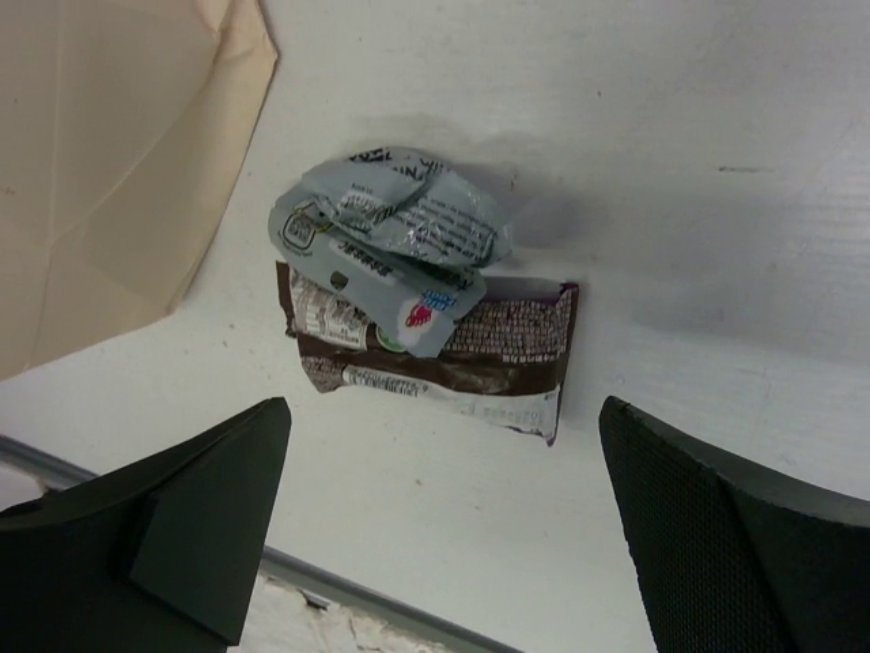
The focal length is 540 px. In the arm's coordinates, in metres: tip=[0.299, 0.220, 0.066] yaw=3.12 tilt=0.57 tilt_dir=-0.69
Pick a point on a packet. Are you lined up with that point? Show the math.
Packet: pixel (499, 367)
Spot straight below the gripper: (485, 346)
Error right in the picture ~ 0.005 m
Error up in the picture ~ -0.007 m
Picture right, in the arm's axes = (cos(yaw), sin(yaw)) = (cos(3.12), sin(3.12)) = (-1.000, 0.022)
Picture up, in the arm's axes = (-sin(yaw), cos(yaw)) = (-0.022, -1.000)
Move = error right * picture right + error up * picture up = 0.005 * (-1.000, 0.022) + (-0.007) * (-0.022, -1.000) = (-0.005, 0.007) m
Goal = tip + move = (0.299, 0.220) + (-0.005, 0.007) = (0.294, 0.227) m
Distance to move = sqrt((-0.005)**2 + 0.007**2) = 0.009 m
Lined up (within 0.02 m)? 0.009 < 0.02, so yes
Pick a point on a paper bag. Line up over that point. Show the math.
Paper bag: pixel (131, 98)
Spot straight below the gripper: (485, 346)
Error right in the picture ~ -0.112 m
Error up in the picture ~ 0.071 m
Picture right, in the arm's axes = (cos(yaw), sin(yaw)) = (cos(3.12), sin(3.12)) = (-1.000, 0.022)
Picture up, in the arm's axes = (-sin(yaw), cos(yaw)) = (-0.022, -1.000)
Move = error right * picture right + error up * picture up = -0.112 * (-1.000, 0.022) + 0.071 * (-0.022, -1.000) = (0.110, -0.073) m
Goal = tip + move = (0.299, 0.220) + (0.110, -0.073) = (0.409, 0.147) m
Distance to move = sqrt(0.110**2 + (-0.073)**2) = 0.132 m
Lined up already (within 0.02 m)? 0.132 >= 0.02, so no
